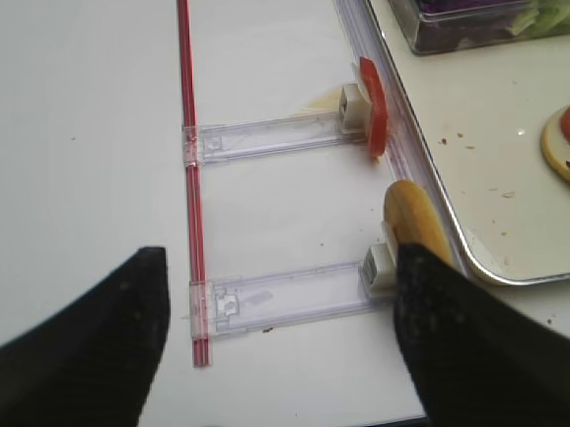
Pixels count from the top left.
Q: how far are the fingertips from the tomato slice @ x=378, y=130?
~0.252 metres
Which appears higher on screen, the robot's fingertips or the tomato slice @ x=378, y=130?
the tomato slice @ x=378, y=130
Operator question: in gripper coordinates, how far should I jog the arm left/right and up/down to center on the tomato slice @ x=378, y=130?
right 0.075 metres, down 0.034 metres
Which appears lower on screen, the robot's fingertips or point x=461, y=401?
point x=461, y=401
